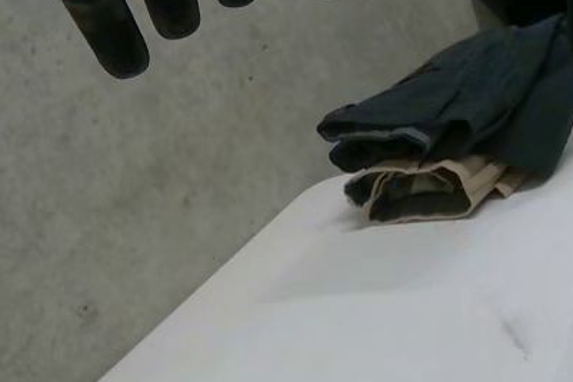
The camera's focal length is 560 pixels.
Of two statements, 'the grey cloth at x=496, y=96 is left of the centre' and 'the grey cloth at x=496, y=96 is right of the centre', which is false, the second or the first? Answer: the first
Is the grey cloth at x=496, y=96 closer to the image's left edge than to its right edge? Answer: no
